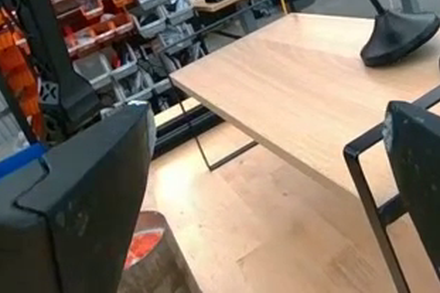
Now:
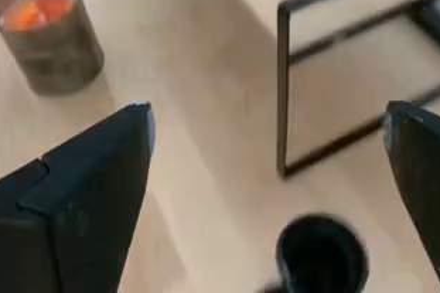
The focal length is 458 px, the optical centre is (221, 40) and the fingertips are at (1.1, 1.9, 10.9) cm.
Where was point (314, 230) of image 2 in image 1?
out of view
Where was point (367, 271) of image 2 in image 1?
out of view
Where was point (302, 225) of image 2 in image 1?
out of view
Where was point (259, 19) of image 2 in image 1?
[338, 184]
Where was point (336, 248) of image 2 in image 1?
out of view
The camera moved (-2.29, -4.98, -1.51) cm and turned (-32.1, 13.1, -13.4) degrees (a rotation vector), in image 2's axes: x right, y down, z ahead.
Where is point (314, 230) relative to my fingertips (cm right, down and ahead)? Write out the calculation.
Match in image 1: out of view, so can't triangulate
Depth ≈ 17.4 cm
Right of the camera = (x - centre x) · depth / focal length = (314 - 221) · 17.4 / 458 = 3.5 cm
Down from the camera = (y - centre y) · depth / focal length = (230 - 40) · 17.4 / 458 = 7.2 cm
Offset = (right, down, depth) - fingertips = (3.5, 7.2, 17.4) - (1.1, 1.9, 10.9) = (2.4, 5.3, 6.5) cm
Would closing now pinch that exact spot? no
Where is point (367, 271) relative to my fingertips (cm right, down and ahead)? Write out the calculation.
Match in image 1: out of view, so can't triangulate
Depth ≈ 16.3 cm
Right of the camera = (x - centre x) · depth / focal length = (367 - 221) · 16.3 / 458 = 5.2 cm
Down from the camera = (y - centre y) · depth / focal length = (271 - 40) · 16.3 / 458 = 8.2 cm
Offset = (right, down, depth) - fingertips = (5.2, 8.2, 16.3) - (1.1, 1.9, 10.9) = (4.1, 6.3, 5.4) cm
Would closing now pinch that exact spot? no
